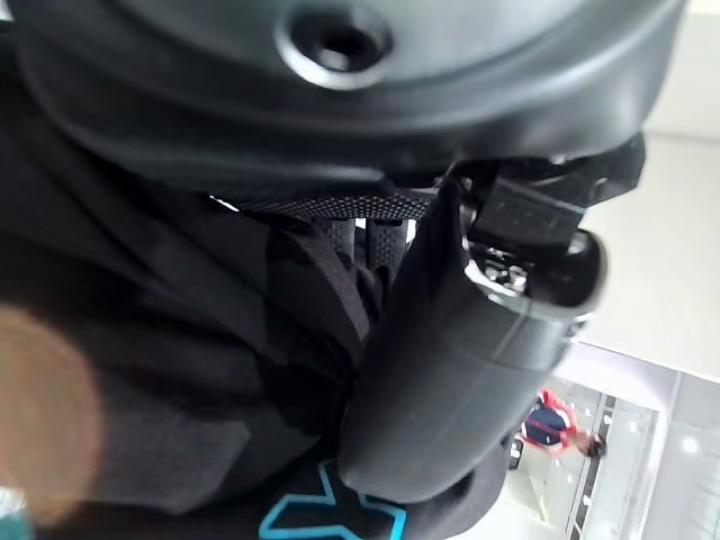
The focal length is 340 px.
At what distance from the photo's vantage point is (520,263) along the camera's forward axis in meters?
0.067

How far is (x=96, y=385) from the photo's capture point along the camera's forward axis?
8.3 cm

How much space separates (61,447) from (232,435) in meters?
0.037

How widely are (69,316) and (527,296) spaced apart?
0.104 m

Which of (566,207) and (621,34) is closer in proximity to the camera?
(621,34)

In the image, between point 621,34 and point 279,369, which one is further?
point 279,369

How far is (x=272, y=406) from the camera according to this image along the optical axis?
0.093m

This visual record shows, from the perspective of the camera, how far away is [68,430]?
0.080 m

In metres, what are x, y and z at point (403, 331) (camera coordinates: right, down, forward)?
(0.006, 0.010, 0.072)

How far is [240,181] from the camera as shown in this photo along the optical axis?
6.6cm

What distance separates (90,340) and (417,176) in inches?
3.48

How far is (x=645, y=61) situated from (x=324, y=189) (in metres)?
0.055

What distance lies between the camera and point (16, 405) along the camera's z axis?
7.6 cm

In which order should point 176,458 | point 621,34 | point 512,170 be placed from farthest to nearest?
point 176,458 > point 512,170 > point 621,34

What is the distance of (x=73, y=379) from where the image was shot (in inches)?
3.22

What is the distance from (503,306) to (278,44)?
1.98 inches

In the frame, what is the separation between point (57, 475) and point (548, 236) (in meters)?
0.118

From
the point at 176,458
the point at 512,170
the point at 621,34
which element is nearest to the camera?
the point at 621,34

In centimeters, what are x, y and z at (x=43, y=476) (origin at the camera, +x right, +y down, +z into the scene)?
(-7.4, 4.3, 7.4)

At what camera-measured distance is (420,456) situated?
0.076 metres

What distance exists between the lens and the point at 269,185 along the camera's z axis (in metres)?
0.068

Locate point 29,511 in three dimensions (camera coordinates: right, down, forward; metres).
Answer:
(-0.074, 0.049, 0.071)
